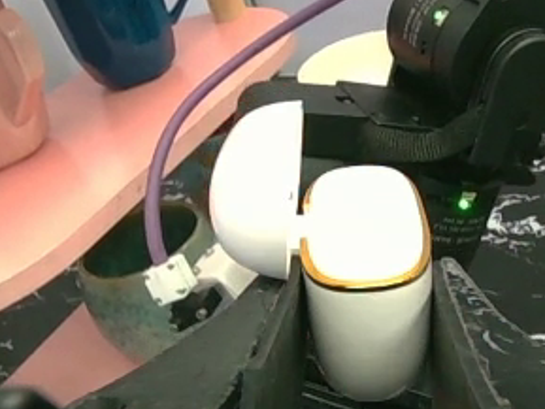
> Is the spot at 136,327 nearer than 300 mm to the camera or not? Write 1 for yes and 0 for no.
0
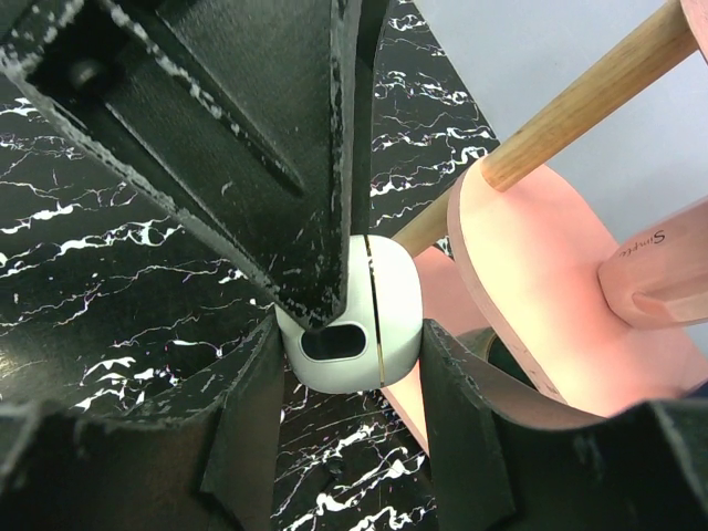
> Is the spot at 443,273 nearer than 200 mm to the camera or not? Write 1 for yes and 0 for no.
0
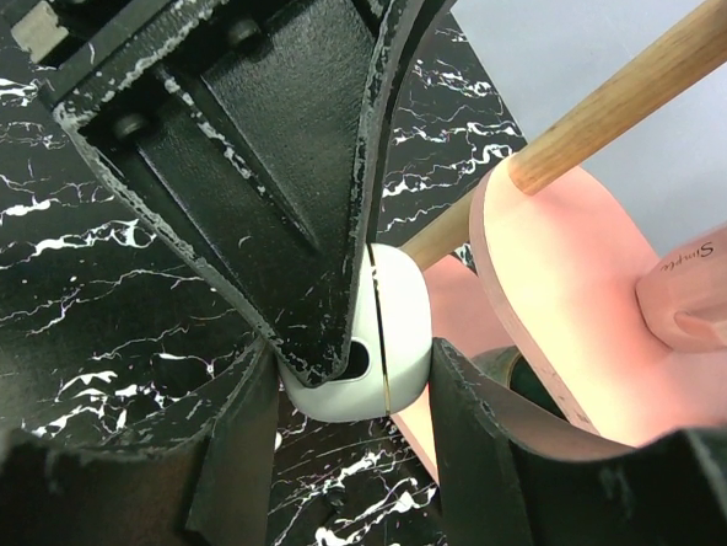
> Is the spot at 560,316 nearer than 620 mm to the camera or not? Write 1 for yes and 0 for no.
1
